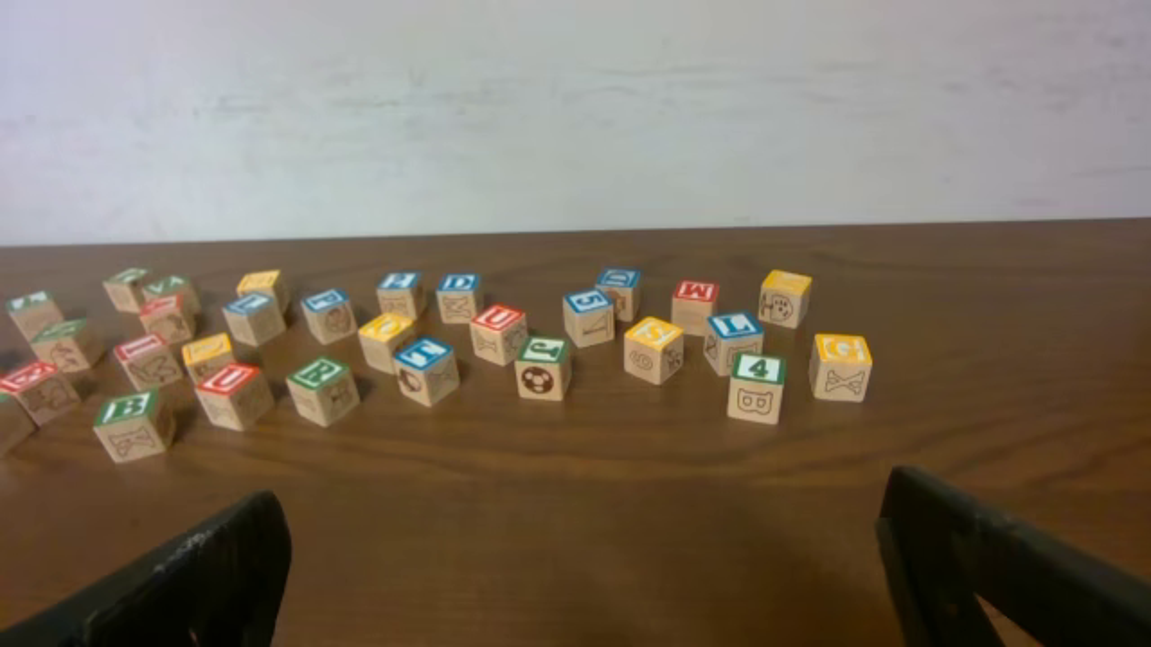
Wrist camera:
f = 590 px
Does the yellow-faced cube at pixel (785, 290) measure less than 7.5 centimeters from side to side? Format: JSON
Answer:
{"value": true}
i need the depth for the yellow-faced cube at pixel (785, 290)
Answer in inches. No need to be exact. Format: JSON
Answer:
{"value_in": 17}
